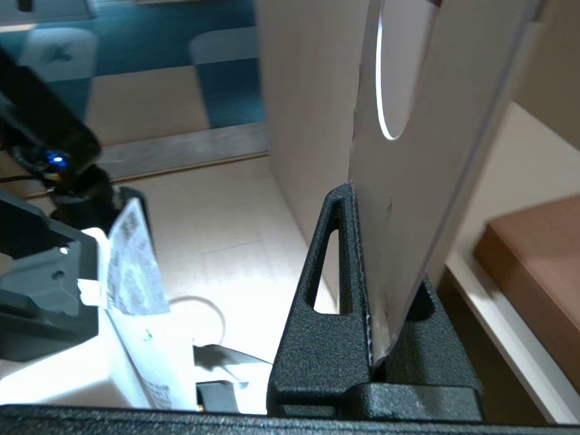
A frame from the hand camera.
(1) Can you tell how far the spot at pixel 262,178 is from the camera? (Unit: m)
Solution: 1.515 metres
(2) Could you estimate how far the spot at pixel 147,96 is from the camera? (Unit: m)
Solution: 2.091 metres
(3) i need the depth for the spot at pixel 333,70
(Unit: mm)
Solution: 714 millimetres
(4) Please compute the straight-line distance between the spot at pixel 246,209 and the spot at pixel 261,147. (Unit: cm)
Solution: 35.1 centimetres
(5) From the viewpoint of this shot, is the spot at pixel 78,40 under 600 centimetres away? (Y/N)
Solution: Y
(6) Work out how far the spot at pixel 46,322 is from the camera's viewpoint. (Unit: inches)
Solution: 9.4 inches
